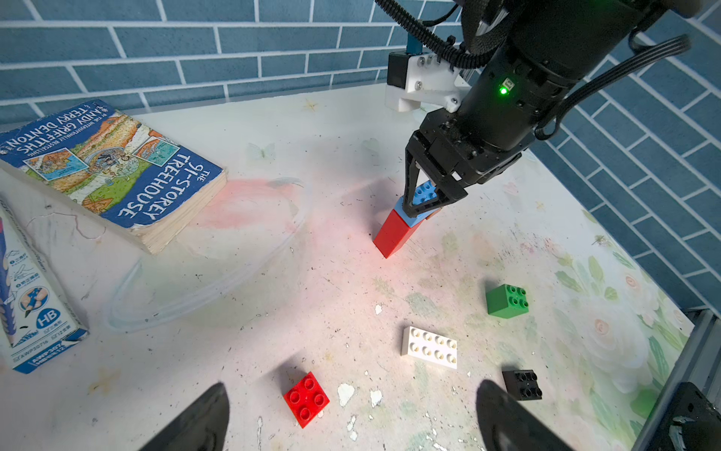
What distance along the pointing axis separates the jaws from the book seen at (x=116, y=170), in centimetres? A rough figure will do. It's 24 cm.
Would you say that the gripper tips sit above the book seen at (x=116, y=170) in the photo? No.
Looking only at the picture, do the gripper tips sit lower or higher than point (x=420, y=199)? The gripper tips are lower in the picture.
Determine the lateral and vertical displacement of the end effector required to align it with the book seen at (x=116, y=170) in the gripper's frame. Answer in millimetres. Move the gripper 276 mm to the left and 25 mm up.
